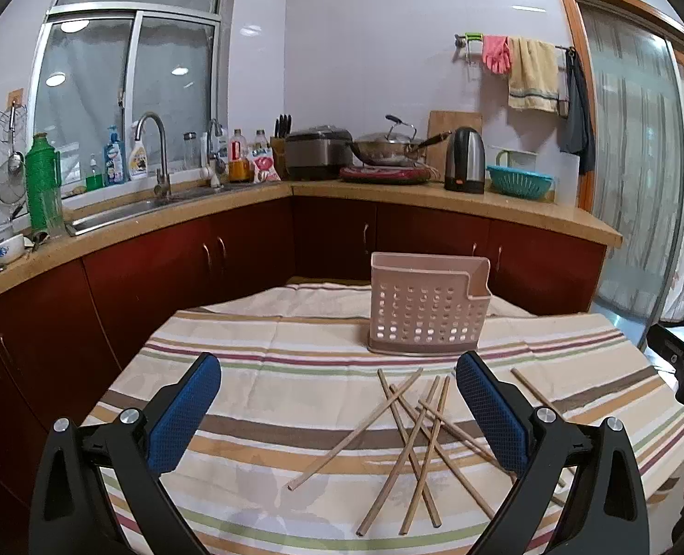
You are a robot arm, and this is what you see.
Prompt: Give the pixel coordinates of a pink holder.
Response: (x=426, y=308)

Prompt: Give the depth of the spot at (x=357, y=426) relative to the camera.
Response: 30.5cm

